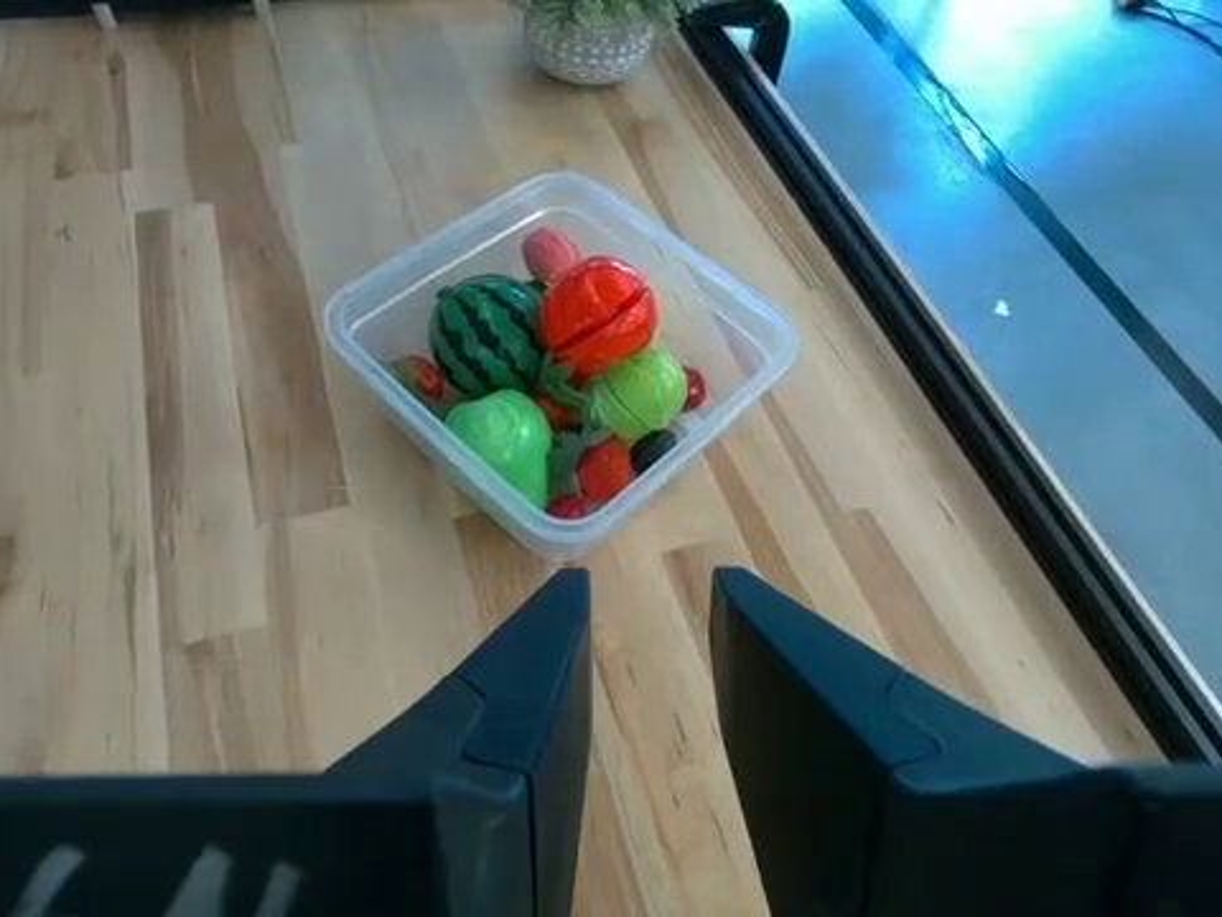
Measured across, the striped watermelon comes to 52mm.
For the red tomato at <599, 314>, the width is 54mm.
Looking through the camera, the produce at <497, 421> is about 373mm away.
